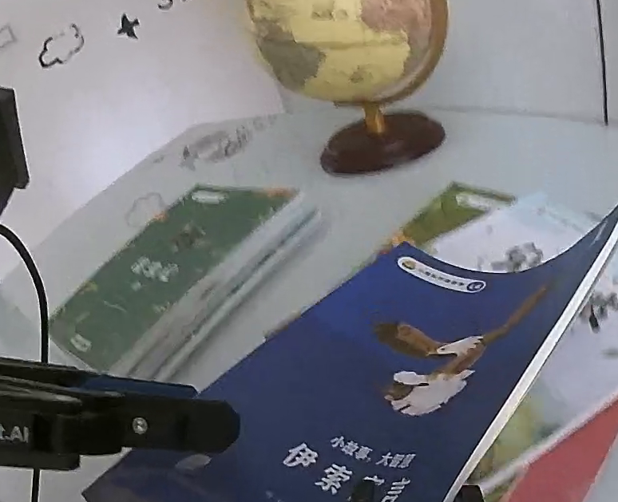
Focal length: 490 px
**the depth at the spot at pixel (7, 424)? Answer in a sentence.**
The spot at pixel (7, 424) sits 9.8 cm from the camera.

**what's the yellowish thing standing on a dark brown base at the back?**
it's a globe on a stand.

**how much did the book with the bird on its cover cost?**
i can't tell what it cost from the photo.

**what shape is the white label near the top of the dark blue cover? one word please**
oval

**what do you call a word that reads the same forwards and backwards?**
it's called a palindrome.

